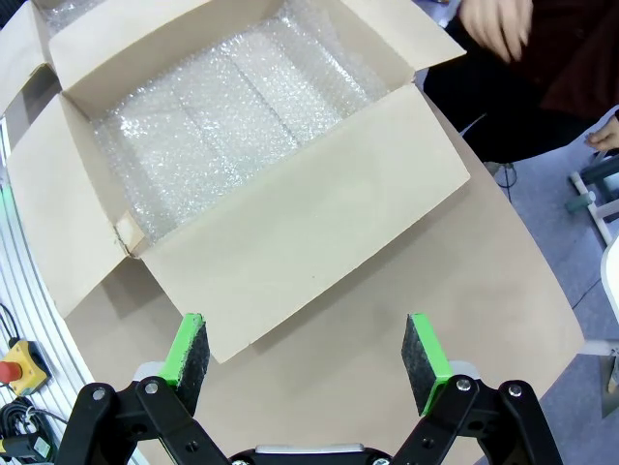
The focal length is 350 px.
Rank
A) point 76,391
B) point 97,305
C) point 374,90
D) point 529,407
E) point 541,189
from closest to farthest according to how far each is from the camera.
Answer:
point 529,407 < point 97,305 < point 374,90 < point 76,391 < point 541,189

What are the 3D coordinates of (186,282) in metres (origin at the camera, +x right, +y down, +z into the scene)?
(-0.125, 0.043, 0.334)

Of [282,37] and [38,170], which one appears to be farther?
[282,37]

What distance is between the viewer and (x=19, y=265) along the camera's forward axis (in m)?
0.526

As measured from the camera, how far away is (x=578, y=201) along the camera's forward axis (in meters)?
1.259

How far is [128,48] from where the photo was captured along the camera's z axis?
383 mm

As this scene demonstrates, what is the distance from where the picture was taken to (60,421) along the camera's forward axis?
18.32 inches

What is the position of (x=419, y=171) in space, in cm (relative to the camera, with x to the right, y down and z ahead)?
(13.1, -8.1, 39.9)

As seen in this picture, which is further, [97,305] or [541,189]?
[541,189]

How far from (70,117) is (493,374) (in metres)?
0.635

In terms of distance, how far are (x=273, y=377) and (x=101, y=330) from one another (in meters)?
0.228

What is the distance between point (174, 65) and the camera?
459 mm

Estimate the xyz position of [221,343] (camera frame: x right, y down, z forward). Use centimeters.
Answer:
(-9.3, 11.0, 34.9)

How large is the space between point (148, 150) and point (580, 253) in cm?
174.0

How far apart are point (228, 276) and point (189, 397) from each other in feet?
0.799

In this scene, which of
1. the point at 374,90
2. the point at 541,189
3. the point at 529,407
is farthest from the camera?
the point at 541,189

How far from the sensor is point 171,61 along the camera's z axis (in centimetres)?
45.3

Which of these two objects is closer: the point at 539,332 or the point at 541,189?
the point at 539,332

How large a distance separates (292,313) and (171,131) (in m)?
0.291

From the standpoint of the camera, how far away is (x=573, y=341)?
0.402m

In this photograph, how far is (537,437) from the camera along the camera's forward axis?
67mm

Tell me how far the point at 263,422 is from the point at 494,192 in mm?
428

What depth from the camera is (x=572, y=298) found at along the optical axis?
1243mm
